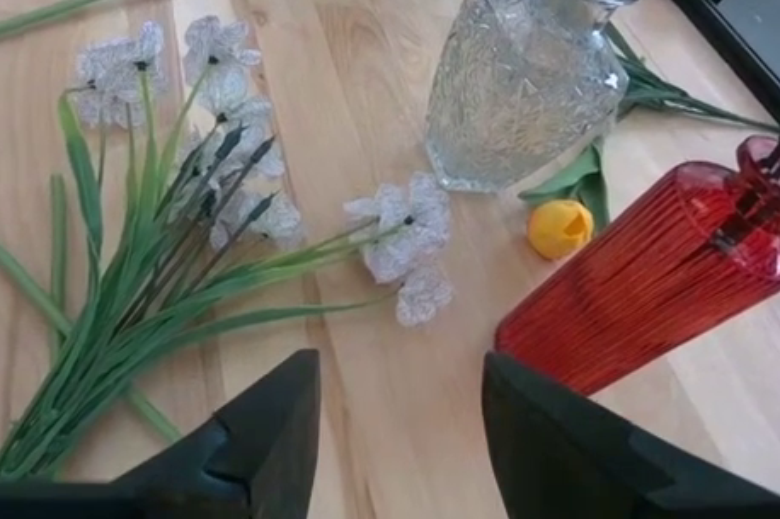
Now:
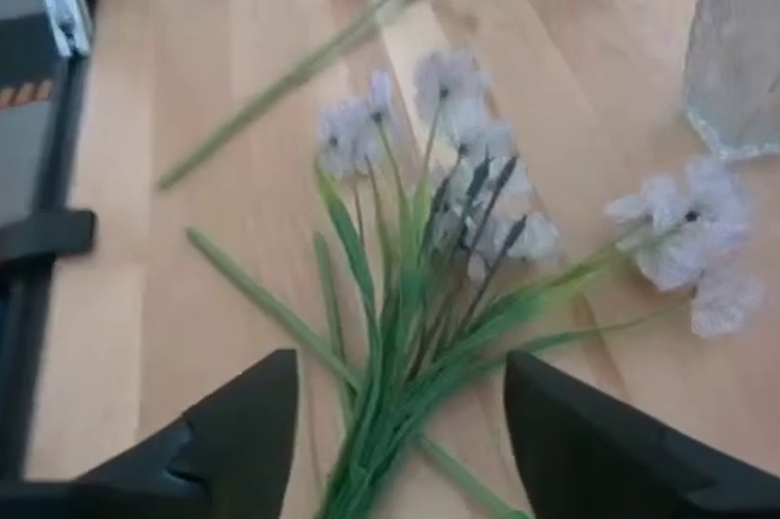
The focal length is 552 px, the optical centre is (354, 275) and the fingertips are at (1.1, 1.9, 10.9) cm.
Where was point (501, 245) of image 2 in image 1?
[245, 218]
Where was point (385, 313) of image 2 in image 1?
[113, 264]
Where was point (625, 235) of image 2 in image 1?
[357, 230]
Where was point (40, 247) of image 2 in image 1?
out of view
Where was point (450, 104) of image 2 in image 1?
[217, 71]
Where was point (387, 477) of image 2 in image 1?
[82, 427]
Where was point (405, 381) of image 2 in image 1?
[120, 331]
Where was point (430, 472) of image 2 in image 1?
[133, 426]
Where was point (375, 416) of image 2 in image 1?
[79, 360]
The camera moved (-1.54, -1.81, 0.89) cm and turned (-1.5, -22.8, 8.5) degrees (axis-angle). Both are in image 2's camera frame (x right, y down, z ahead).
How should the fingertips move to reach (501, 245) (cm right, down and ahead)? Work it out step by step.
Same point in image 1: (245, 218)
Lens distortion: small
Without the rotation = (245, 218) rotated by (1.5, 22.8, -8.5) degrees = (458, 204)
Shift in x = 458 - 501 = -43 px
Pixels from centre = 458 - 354 = 104 px
Depth = (focal length × move right - pixels from centre × move ahead) / shift = (552 × (-1.54) - 104 × 0.89) / (-43) = (-850.08 - 92.56) / (-43) = -942.64 / (-43) = 21.9 cm
Right of the camera = (x - centre x) × depth / focal length = (501 - 354) × 21.9 / 552 = 5.8 cm
Down from the camera = (y - centre y) × depth / focal length = (245 - 275) × 21.9 / 552 = -1.2 cm
From the fingertips = (right, down, depth) - fingertips = (5.8, -1.2, 21.9) - (1.1, 1.9, 10.9) = (4.7, -3.1, 11.0) cm
Between the fingers? no
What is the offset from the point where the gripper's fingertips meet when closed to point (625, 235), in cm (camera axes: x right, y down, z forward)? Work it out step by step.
Same point in image 1: (357, 230)
Lens distortion: small
Without the rotation = (357, 230) rotated by (1.5, 22.8, -8.5) degrees = (580, 193)
Shift in x = 580 - 625 = -45 px
Pixels from centre = 580 - 354 = 226 px
Depth = (focal length × move right - pixels from centre × move ahead) / shift = (552 × (-1.54) - 226 × 0.89) / (-45) = (-850.08 - 201.14) / (-45) = -1051.22 / (-45) = 23.4 cm
Right of the camera = (x - centre x) × depth / focal length = (625 - 354) × 23.4 / 552 = 11.5 cm
Down from the camera = (y - centre y) × depth / focal length = (235 - 275) × 23.4 / 552 = -1.7 cm
From the fingertips = (right, down, depth) - fingertips = (11.5, -1.7, 23.4) - (1.1, 1.9, 10.9) = (10.4, -3.6, 12.5) cm
Between the fingers? no
